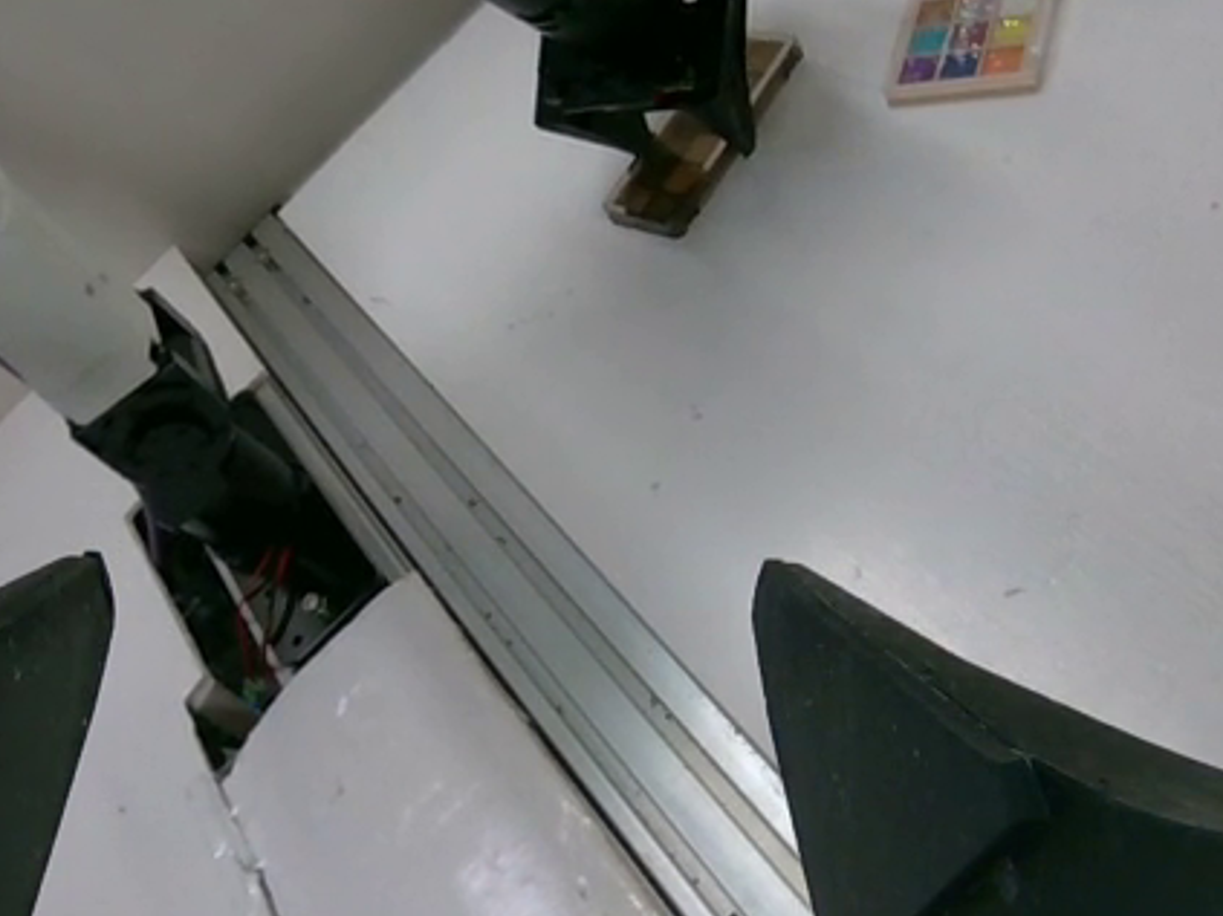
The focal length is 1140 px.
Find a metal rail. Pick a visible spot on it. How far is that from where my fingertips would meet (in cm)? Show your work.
Where the fingertips would meet: pixel (426, 586), depth: about 14.9 cm
Metal rail: pixel (504, 507), depth: about 56.9 cm
Forward = object depth - fingertip depth = 56.9 - 14.9 = 42.0 cm
Right of the fingertips: about 2.3 cm
Down from the fingertips: about 1.4 cm
Total distance = sqrt(forward^2 + right^2 + down^2) = sqrt(42.0^2 + 2.3^2 + 1.4^2) = 42.1 cm
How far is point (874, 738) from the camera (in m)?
0.10
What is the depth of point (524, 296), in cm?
63.2
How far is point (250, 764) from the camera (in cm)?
56.8
